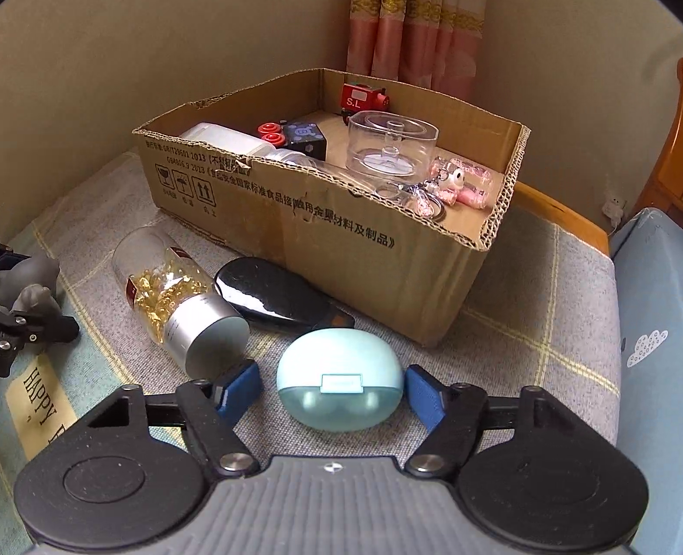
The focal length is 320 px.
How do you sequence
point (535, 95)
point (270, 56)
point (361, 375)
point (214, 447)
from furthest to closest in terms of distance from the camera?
point (535, 95), point (270, 56), point (361, 375), point (214, 447)

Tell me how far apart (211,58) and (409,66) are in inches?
16.21

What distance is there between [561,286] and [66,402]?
0.35m

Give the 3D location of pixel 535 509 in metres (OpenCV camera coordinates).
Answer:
(0.033, 0.038, 0.036)

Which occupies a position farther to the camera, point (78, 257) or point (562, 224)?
point (562, 224)

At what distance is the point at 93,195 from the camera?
0.849 feet

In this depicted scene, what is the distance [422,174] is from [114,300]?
25.2cm

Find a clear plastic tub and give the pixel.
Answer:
(392, 143)

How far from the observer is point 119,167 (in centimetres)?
29.7

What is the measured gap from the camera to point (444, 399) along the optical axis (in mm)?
93

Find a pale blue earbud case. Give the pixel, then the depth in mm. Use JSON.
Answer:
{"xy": [339, 378], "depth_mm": 135}

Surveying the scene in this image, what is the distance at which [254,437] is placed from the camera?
0.442 feet

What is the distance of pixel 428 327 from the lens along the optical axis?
0.15 m

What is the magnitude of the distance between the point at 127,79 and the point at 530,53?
1177 mm

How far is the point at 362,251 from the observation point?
147 mm

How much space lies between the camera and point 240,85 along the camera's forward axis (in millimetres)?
449

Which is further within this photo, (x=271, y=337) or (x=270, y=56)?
(x=270, y=56)

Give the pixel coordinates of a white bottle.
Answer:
(227, 141)

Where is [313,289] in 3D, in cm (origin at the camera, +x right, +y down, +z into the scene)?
(-1.6, 0.7, 18.3)

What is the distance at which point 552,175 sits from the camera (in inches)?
39.91

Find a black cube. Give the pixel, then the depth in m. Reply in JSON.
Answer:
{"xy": [305, 137], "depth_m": 0.238}

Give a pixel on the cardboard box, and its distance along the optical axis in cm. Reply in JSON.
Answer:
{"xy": [344, 230], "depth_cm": 14.5}
